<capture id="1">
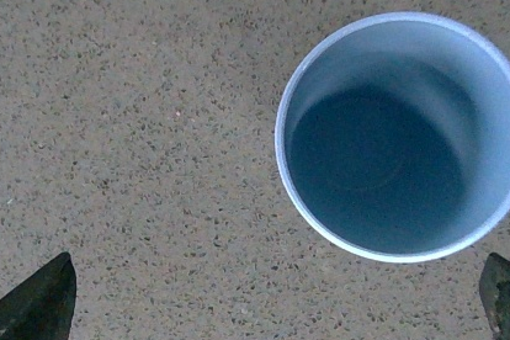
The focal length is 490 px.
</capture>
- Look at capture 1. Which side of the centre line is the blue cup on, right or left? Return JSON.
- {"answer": "right"}
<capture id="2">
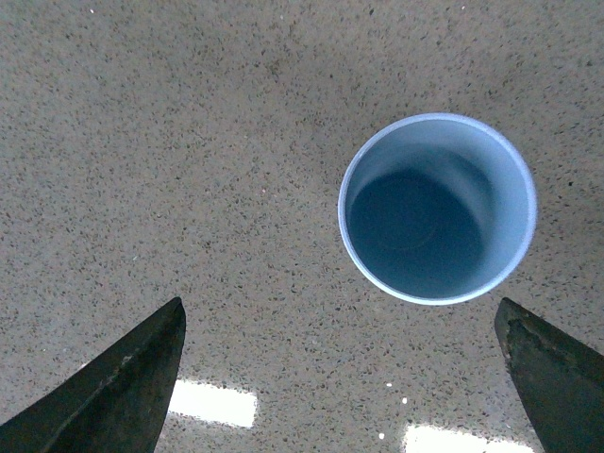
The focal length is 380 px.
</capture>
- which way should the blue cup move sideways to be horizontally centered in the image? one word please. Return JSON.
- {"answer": "left"}
